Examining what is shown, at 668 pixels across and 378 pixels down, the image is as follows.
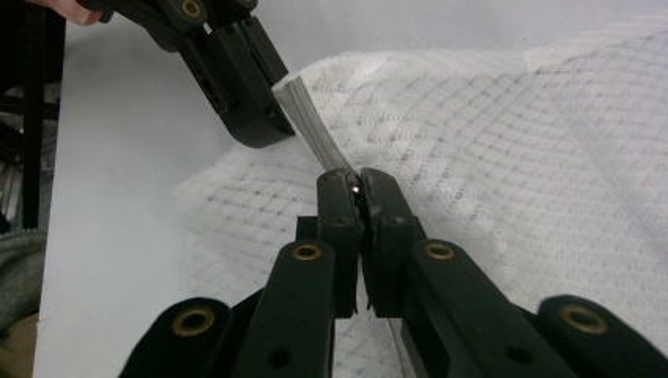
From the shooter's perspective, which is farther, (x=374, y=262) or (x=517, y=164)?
(x=517, y=164)

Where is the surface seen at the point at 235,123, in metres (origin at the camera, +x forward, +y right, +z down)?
(0.122, -0.035, -0.023)

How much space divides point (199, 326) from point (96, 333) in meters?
0.116

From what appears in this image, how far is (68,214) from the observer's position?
16.9 cm

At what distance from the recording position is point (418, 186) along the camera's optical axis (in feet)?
0.324

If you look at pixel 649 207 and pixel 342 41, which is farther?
pixel 342 41

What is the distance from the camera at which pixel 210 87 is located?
0.384ft

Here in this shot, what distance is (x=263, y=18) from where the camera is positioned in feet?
0.690

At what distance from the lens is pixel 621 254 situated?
11.5 centimetres

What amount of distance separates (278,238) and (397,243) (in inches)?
2.86

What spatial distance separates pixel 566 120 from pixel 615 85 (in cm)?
2.6

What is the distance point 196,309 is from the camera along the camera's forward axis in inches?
2.28

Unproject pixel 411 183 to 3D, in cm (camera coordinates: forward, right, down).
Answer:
(9.9, 2.3, -0.1)

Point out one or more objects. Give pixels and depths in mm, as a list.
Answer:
- grey zipper tape (309, 118): 96 mm

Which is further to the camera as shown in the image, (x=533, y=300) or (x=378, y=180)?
(x=533, y=300)

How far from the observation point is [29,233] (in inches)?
9.96

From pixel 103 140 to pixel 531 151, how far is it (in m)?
0.214

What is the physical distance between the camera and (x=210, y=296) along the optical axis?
0.135 metres
